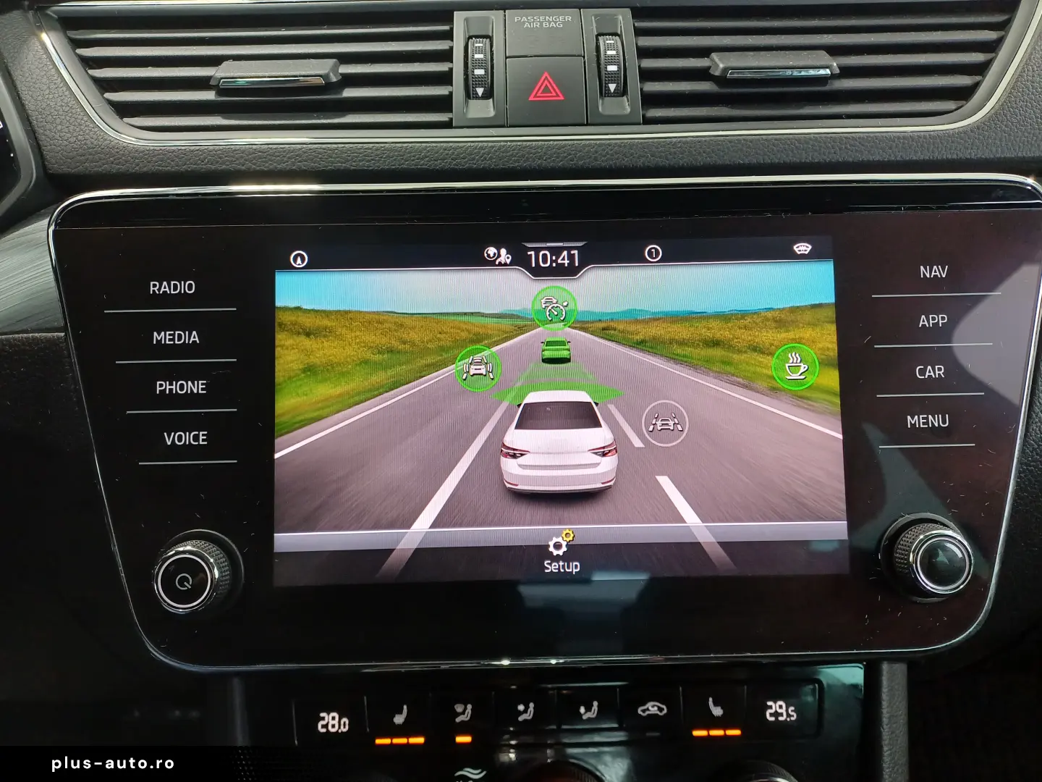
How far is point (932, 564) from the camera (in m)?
0.217
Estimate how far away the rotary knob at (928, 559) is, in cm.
22.3
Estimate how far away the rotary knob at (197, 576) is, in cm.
22.1
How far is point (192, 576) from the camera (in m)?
0.215
